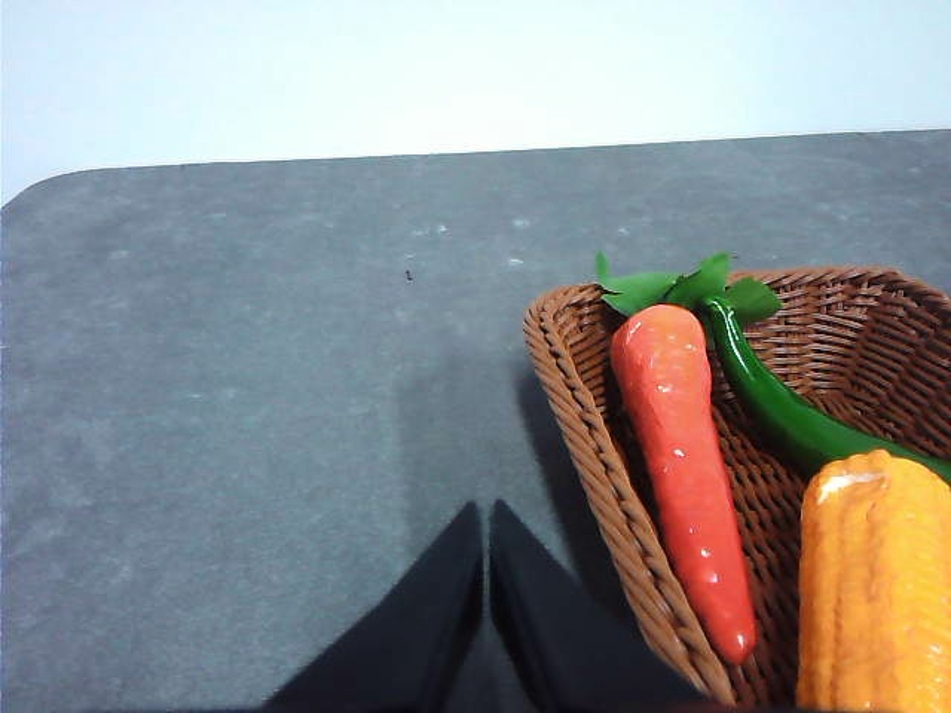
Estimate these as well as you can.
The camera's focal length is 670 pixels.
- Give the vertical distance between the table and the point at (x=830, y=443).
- Around 4 centimeters
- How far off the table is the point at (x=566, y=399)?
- Around 7 centimeters
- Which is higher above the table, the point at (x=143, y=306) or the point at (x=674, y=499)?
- The point at (x=674, y=499)
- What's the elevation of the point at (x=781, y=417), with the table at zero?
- Around 3 centimeters
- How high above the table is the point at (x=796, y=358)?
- Around 3 centimeters
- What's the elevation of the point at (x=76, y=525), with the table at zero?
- Around 0 centimeters
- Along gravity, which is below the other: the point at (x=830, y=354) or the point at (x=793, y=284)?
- The point at (x=830, y=354)
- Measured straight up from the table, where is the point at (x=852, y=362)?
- Around 3 centimeters
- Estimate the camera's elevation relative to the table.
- Around 21 centimeters
